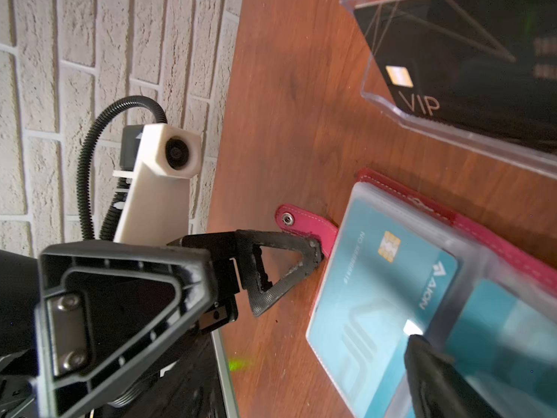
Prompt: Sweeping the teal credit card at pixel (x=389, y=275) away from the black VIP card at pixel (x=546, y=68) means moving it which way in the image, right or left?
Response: left

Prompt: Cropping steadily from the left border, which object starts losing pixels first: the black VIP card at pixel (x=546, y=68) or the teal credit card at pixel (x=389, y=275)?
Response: the teal credit card

